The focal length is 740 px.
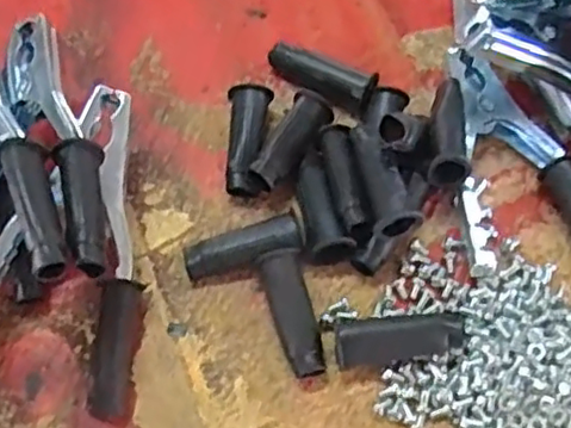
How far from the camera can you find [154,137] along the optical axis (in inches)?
16.29

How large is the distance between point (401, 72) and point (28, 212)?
0.242 meters

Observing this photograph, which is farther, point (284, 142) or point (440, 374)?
point (284, 142)

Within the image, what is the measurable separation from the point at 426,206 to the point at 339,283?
0.067 meters

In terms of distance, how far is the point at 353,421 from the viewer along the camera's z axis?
1.157 feet

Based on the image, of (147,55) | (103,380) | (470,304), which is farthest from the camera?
(147,55)

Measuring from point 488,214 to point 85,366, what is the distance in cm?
22.2

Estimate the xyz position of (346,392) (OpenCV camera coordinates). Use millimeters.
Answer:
(29, 86, 358)

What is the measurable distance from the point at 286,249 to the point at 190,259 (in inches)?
1.92

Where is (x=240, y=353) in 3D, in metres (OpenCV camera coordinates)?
(-0.022, 0.068, 0.363)

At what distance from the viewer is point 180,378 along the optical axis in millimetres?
356

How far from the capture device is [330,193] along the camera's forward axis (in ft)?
1.257

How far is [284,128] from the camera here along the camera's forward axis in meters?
0.399

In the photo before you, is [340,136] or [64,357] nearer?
[64,357]

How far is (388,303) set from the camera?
37.6 cm

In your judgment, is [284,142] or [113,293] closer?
[113,293]

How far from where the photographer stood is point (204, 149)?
0.411 metres

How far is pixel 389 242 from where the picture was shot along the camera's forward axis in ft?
1.258

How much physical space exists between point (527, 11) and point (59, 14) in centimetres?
27.3

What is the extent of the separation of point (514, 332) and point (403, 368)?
2.29 inches

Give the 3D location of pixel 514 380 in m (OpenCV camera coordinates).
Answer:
(0.108, 0.079, 0.354)

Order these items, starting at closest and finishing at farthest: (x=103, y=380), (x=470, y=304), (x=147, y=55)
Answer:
(x=103, y=380), (x=470, y=304), (x=147, y=55)

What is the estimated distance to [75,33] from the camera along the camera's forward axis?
441mm
